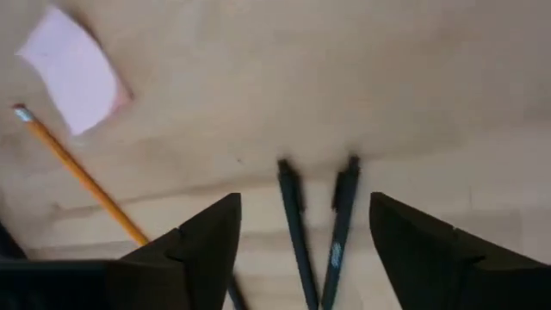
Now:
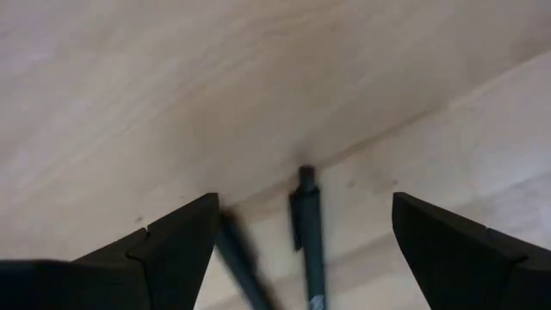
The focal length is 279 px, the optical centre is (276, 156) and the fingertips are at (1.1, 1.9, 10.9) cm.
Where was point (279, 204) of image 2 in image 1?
[330, 175]
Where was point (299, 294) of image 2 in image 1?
[325, 242]
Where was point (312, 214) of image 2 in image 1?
[350, 189]
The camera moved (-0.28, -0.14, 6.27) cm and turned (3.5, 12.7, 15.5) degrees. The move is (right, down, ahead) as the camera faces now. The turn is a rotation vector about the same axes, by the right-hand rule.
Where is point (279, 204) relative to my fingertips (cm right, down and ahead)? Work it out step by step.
In image 1: (330, 175)
Lens distortion: small
With the camera's turn undone = (330, 175) rotated by (-3.5, -12.7, -15.5) degrees = (274, 185)
Disparity in y = 185 - 204 = -19 px
Pixels from centre = 185 - 156 = 29 px
Depth = (focal length × move down - pixels from centre × move ahead) / disparity = (279 × (-0.14) - 29 × 6.27) / (-19) = (-39.06 - 181.83) / (-19) = -220.89 / (-19) = 11.6 cm
Right of the camera = (x - centre x) × depth / focal length = (279 - 276) × 11.6 / 279 = 0.1 cm
Down from the camera = (y - centre y) × depth / focal length = (204 - 156) × 11.6 / 279 = 2.0 cm
Offset = (right, down, depth) - fingertips = (0.1, 2.0, 11.6) - (1.1, 1.9, 10.9) = (-1.0, 0.1, 0.7) cm
Between the fingers? maybe
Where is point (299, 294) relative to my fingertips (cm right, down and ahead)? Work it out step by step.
In image 1: (325, 242)
Lens distortion: small
With the camera's turn undone = (325, 242) rotated by (-3.5, -12.7, -15.5) degrees = (287, 251)
Disparity in y = 251 - 294 = -43 px
Pixels from centre = 251 - 156 = 95 px
Depth = (focal length × move down - pixels from centre × move ahead) / disparity = (279 × (-0.14) - 95 × 6.27) / (-43) = (-39.06 - 595.65) / (-43) = -634.71 / (-43) = 14.8 cm
Right of the camera = (x - centre x) × depth / focal length = (299 - 276) × 14.8 / 279 = 1.2 cm
Down from the camera = (y - centre y) × depth / focal length = (294 - 156) × 14.8 / 279 = 7.3 cm
Offset = (right, down, depth) - fingertips = (1.2, 7.3, 14.8) - (1.1, 1.9, 10.9) = (0.1, 5.4, 3.9) cm
Between the fingers? no
